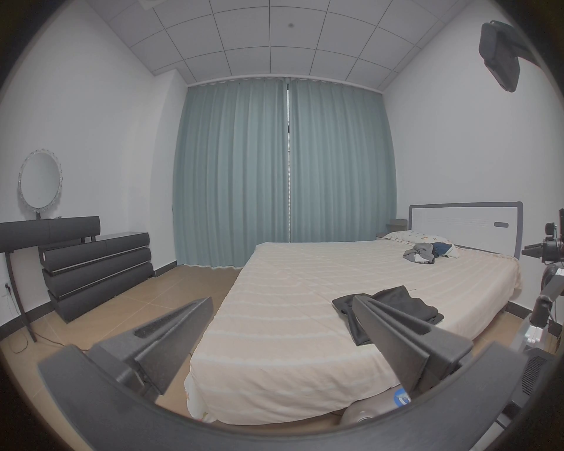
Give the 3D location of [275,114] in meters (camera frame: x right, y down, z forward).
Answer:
(-0.075, -1.562, 1.838)

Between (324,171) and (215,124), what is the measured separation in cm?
168.2

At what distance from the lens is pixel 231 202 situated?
76.02 inches

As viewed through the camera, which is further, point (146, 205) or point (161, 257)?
point (161, 257)

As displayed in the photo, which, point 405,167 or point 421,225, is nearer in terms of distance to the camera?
point 421,225

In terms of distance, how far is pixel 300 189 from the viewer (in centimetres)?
192.7

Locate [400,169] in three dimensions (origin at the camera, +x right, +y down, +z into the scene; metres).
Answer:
(1.799, -0.851, 1.857)

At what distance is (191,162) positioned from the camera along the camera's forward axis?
1.861 meters

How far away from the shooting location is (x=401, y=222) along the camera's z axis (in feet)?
6.057

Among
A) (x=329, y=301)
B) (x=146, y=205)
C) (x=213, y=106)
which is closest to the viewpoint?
(x=329, y=301)

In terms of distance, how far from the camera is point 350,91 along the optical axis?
1844 mm

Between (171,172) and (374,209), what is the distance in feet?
9.702

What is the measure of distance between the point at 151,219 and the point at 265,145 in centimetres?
170.5

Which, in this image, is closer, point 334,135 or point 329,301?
point 329,301

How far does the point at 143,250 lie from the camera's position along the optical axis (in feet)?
4.416

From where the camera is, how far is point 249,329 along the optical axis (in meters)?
0.354

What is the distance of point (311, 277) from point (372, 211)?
1806 millimetres

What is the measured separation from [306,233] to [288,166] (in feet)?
2.975

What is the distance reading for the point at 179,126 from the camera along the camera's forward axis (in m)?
1.785

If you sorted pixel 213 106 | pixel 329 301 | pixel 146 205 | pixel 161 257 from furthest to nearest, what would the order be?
pixel 213 106 > pixel 161 257 > pixel 146 205 > pixel 329 301

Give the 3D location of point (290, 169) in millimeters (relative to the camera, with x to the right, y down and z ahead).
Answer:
(117, -733, 1904)

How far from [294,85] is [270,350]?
9.437ft

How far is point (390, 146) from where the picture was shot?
1.930 m
